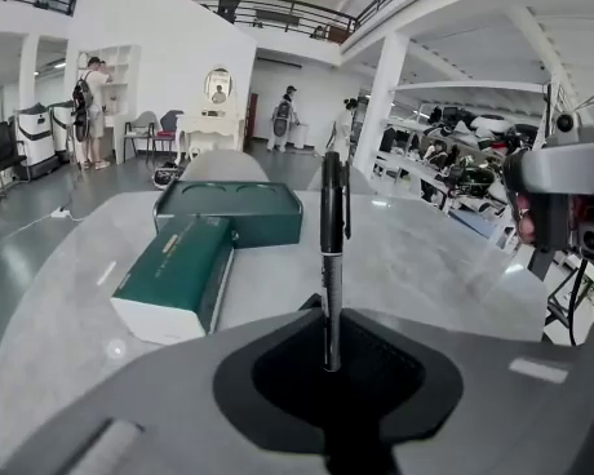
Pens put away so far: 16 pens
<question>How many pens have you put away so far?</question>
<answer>16 pens</answer>
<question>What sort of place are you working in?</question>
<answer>A large workshop-like room</answer>
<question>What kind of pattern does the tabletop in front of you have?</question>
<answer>Faint grey marbling</answer>
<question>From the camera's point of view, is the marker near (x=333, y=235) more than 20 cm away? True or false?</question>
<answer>False</answer>
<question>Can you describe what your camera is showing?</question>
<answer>A black pen or marker stands upright by my gripper above a pale table holding a green and white box and a green tray, with several people and cluttered shelves in the large room behind.</answer>
